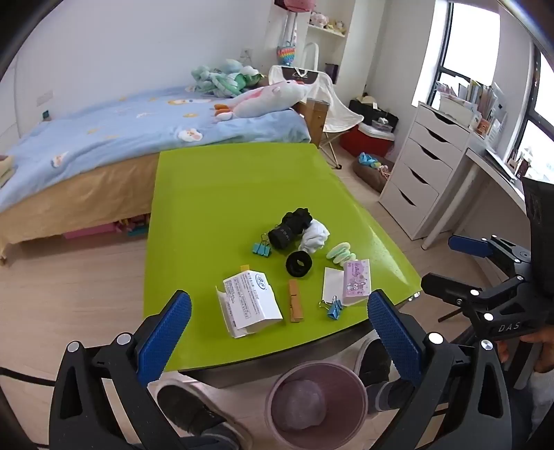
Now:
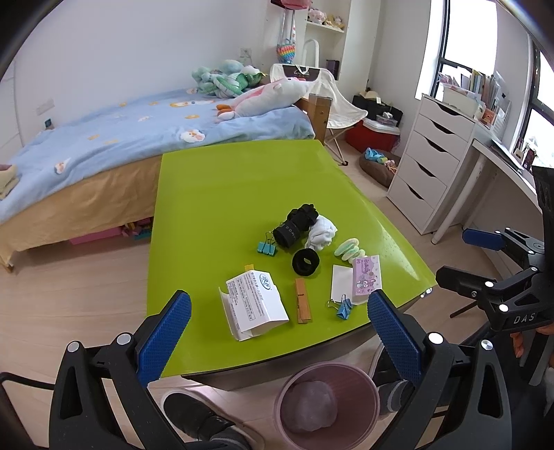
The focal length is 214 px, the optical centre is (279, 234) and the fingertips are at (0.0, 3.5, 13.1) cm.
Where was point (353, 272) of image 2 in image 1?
[344, 275]
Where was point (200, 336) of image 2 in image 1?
[198, 333]
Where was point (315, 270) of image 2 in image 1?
[307, 272]
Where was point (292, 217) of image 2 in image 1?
[287, 221]
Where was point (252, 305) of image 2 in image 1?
[248, 303]
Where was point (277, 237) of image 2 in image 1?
[272, 239]
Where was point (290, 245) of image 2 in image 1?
[284, 247]
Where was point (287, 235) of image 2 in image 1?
[282, 238]
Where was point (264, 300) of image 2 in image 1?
[260, 299]
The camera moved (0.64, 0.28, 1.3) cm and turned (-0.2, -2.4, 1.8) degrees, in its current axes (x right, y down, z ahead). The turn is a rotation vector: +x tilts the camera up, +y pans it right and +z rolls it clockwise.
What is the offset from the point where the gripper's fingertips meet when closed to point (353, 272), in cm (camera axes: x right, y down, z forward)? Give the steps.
Same point in image 1: (344, 275)
Lens distortion: small
Without the rotation = (344, 275) rotated by (0.2, 2.4, -1.8) degrees = (355, 273)
Parallax in x = 355 - 353 = 2 px, too small to triangulate
Depth by eye ≈ 28.5 cm
Right of the camera ≈ 10.4 cm
Down from the camera ≈ 5.4 cm
From the fingertips = (right, down, depth) - fingertips = (10.4, 5.4, 28.5) - (0.0, 3.5, 13.1) = (10.4, 1.9, 15.4) cm
Between the fingers? no
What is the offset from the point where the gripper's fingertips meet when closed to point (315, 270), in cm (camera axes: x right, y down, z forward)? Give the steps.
Same point in image 1: (307, 272)
Lens distortion: small
Without the rotation = (307, 272) rotated by (0.2, 2.4, -1.8) degrees = (317, 270)
Parallax in x = 317 - 315 = 2 px, too small to triangulate
Depth by eye ≈ 28.6 cm
Right of the camera = (x - centre x) * depth / focal length = (315 - 279) * 28.6 / 214 = 4.8 cm
Down from the camera = (y - centre y) * depth / focal length = (270 - 234) * 28.6 / 214 = 4.8 cm
From the fingertips = (right, down, depth) - fingertips = (4.8, 4.8, 28.6) - (0.0, 3.5, 13.1) = (4.8, 1.3, 15.5) cm
Between the fingers? no
